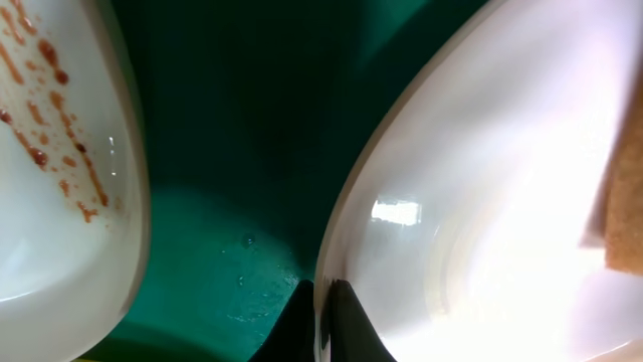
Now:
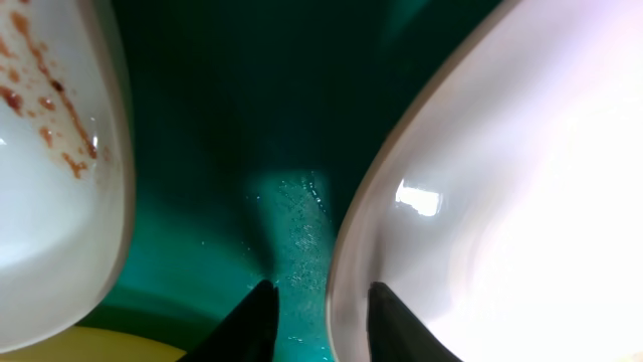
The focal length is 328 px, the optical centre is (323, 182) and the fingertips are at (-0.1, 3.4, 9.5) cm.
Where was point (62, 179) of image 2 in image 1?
[74, 223]
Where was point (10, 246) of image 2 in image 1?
[12, 284]
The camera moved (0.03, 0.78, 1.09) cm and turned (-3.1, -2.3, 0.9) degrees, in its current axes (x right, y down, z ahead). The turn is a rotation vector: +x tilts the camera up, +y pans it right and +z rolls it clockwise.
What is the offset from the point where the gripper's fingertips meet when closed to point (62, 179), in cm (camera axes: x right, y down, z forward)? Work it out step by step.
Match in image 1: (74, 223)
Lens distortion: small
With the camera's turn undone = (74, 223) rotated by (3.1, 2.3, -0.9) degrees = (96, 208)
Shift in x = 96 - 62 = 34 px
Pixels from centre = 96 - 323 = -227 px
Depth = (focal length · move right - pixels from centre · move ahead) / shift = (328 · 0.03 - (-227) · 1.09) / 34 = (9.84 - (-247.43)) / 34 = 257.27 / 34 = 7.6 cm
Right of the camera = (x - centre x) · depth / focal length = (62 - 323) · 7.6 / 328 = -6.0 cm
Down from the camera = (y - centre y) · depth / focal length = (179 - 182) · 7.6 / 328 = -0.1 cm
From the fingertips = (right, down, depth) - fingertips = (-6.0, -0.1, 7.6) - (-0.1, 3.4, 9.5) = (-5.9, -3.5, -1.9) cm
Between the fingers? no
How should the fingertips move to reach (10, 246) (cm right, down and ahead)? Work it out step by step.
Match in image 1: (12, 284)
Lens distortion: small
With the camera's turn undone = (12, 284) rotated by (3.1, 2.3, -0.9) degrees = (42, 266)
Shift in x = 42 - 10 = 32 px
Pixels from centre = 42 - 323 = -281 px
Depth = (focal length · move right - pixels from centre · move ahead) / shift = (328 · 0.03 - (-281) · 1.09) / 32 = (9.84 - (-306.29)) / 32 = 316.13 / 32 = 9.9 cm
Right of the camera ≈ -9.6 cm
Down from the camera ≈ 2.0 cm
From the fingertips = (right, down, depth) - fingertips = (-9.6, 2.0, 9.9) - (-0.1, 3.4, 9.5) = (-9.5, -1.4, 0.4) cm
Between the fingers? no
